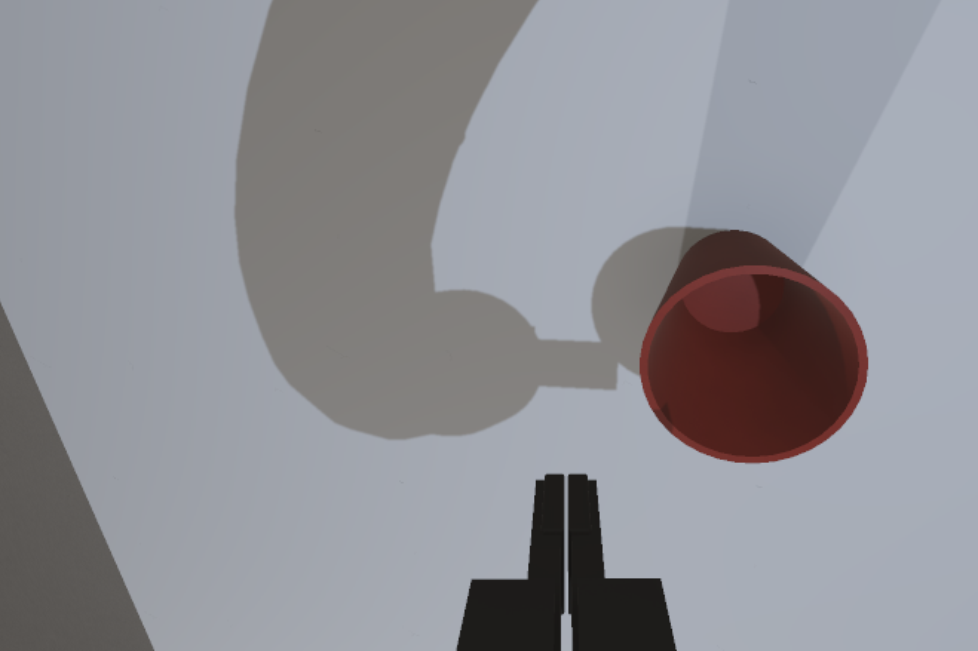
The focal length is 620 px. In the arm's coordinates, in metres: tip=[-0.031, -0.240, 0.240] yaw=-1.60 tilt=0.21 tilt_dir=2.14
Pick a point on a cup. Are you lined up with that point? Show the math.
Cup: at (751, 353)
Where the gripper would land: (620, 302)
Error right in the picture ≈ 0.065 m
Error up in the picture ≈ -0.012 m
Picture right, in the arm's axes = (cos(yaw), sin(yaw)) = (cos(-1.60), sin(-1.60)) = (-0.029, -1.000)
Picture up, in the arm's axes = (-sin(yaw), cos(yaw)) = (1.000, -0.029)
Move = error right * picture right + error up * picture up = 0.065 * (-0.029, -1.000) + (-0.012) * (1.000, -0.029) = (-0.014, -0.065) m
Goal = tip + move = (-0.031, -0.240) + (-0.014, -0.065) = (-0.045, -0.305) m
Length of the move = sqrt((-0.014)^2 + (-0.065)^2) = 0.066 m
Lined up (within 0.02 m)? 0.066 >= 0.02, so no
